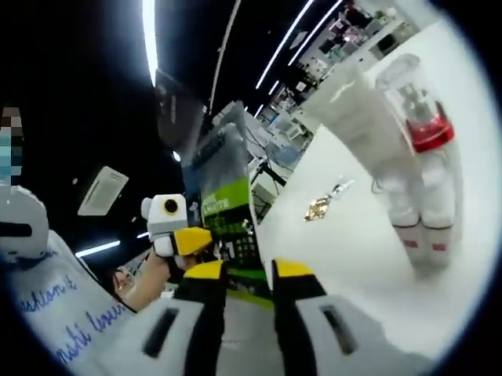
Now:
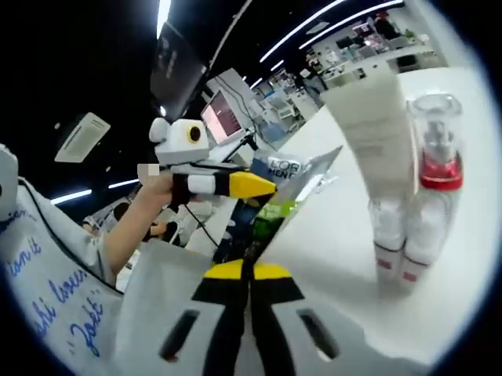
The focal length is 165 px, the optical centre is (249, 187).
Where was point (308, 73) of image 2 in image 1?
[304, 86]
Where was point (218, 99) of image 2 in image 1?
hidden
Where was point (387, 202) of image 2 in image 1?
[387, 179]
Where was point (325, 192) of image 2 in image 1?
[344, 197]
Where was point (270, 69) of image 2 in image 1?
[267, 93]
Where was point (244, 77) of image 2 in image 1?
[246, 108]
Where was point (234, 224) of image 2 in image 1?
moved
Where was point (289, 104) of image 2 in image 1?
[295, 123]
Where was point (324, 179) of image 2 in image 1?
[340, 185]
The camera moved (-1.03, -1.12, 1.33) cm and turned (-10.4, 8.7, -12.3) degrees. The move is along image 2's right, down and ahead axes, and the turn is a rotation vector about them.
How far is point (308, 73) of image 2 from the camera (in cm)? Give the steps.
In image 1: (304, 86)
Lens distortion: too large to triangulate
Estimated depth ≈ 184.7 cm
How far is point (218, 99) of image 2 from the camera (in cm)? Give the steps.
In image 1: hidden, so can't triangulate
Estimated depth ≈ 66.6 cm
